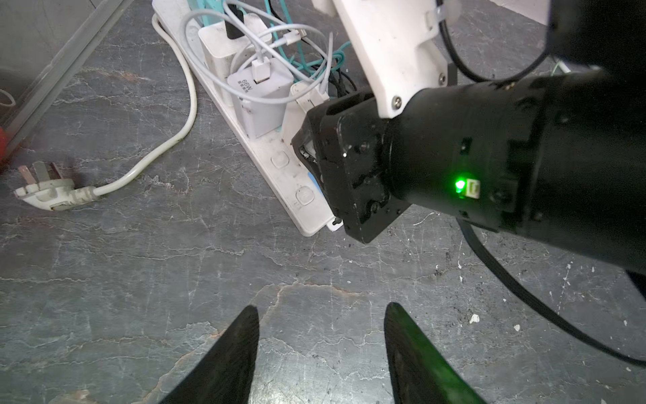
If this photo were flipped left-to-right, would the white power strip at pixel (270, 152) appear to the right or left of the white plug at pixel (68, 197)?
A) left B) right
A
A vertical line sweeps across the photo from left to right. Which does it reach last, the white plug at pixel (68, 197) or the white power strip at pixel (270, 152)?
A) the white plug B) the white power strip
B
